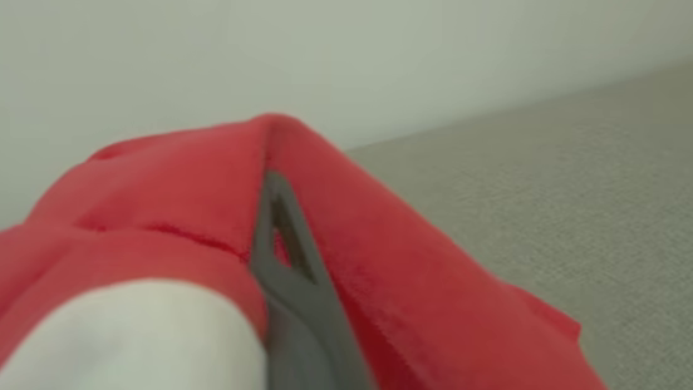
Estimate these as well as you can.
Measure point (535,43) to point (182,53), straight line. Use cm.
33.9
how far away is point (639,13) from point (401,21)
Use cm.
28.2
Does point (639,13) sit beyond the 100 centimeters mark from the camera? (yes/no)
no
